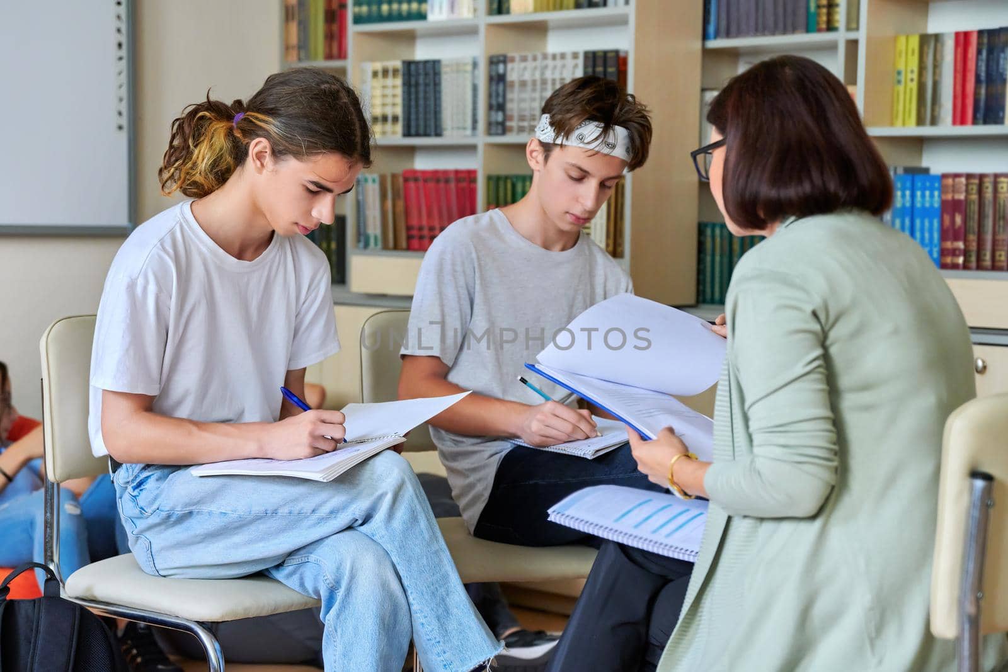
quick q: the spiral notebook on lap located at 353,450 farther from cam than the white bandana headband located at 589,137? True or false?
False.
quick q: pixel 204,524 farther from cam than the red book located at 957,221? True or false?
False.
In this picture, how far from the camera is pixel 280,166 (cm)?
230.0
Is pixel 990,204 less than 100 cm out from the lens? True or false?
False.
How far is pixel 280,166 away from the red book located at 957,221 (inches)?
62.4
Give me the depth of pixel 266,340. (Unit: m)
2.422
